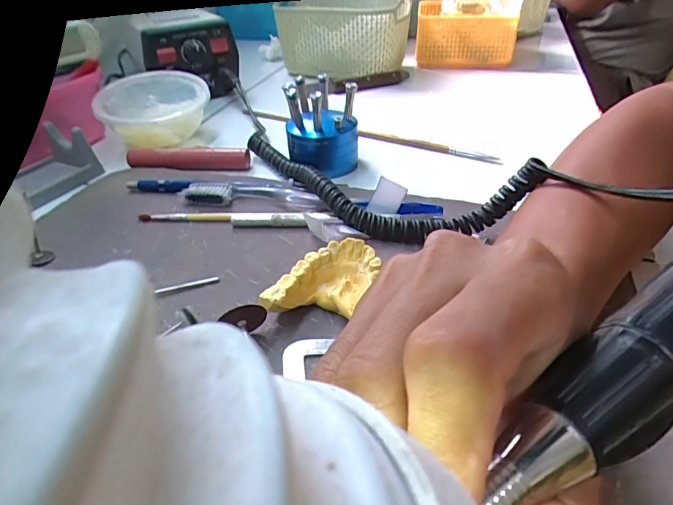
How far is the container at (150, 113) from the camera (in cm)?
44.2
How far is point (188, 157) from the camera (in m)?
0.390
